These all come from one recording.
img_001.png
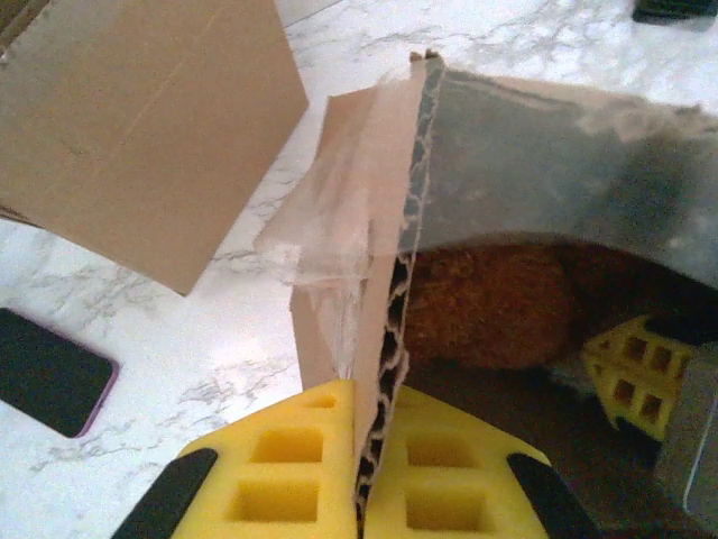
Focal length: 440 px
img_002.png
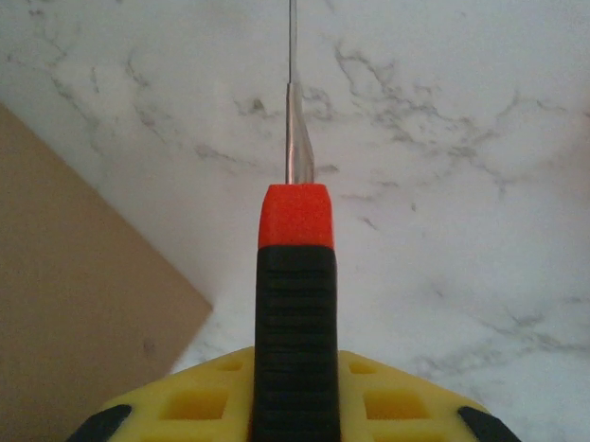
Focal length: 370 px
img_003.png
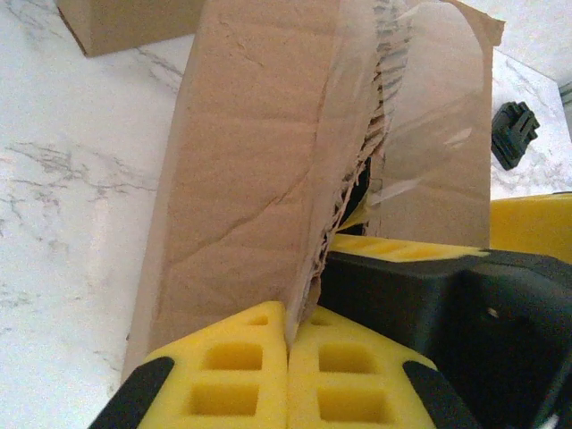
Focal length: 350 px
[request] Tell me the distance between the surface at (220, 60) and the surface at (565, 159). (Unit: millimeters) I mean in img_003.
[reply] Approximately 733 mm
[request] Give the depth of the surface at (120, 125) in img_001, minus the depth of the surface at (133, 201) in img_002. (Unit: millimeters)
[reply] 80 mm
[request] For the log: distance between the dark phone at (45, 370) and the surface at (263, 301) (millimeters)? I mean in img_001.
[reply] Approximately 206 mm
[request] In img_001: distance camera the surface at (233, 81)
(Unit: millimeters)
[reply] Approximately 330 mm
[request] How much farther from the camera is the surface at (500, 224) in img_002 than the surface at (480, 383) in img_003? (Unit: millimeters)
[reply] 123 mm
